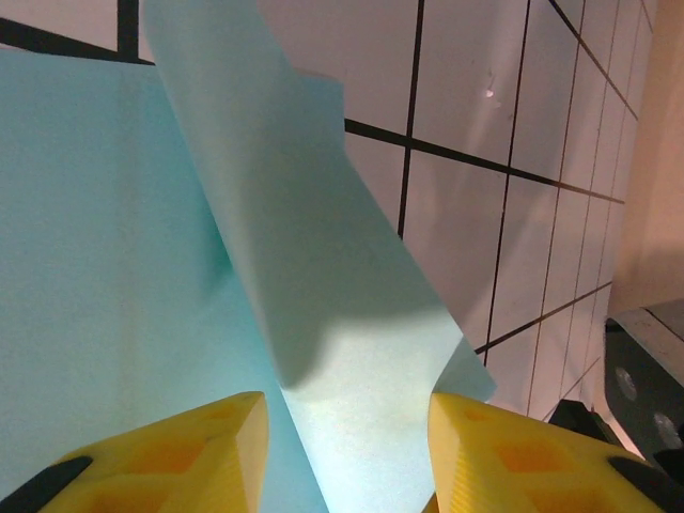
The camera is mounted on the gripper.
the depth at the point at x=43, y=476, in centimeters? approx. 6.0 cm
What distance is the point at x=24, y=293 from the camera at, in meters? approx. 0.074 m
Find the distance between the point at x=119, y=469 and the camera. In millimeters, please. approx. 62 mm
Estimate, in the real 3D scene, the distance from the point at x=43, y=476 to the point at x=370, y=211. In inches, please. approx. 2.5 in
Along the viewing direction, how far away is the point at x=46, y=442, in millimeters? approx. 81 mm
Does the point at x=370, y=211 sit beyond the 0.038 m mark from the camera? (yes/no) yes
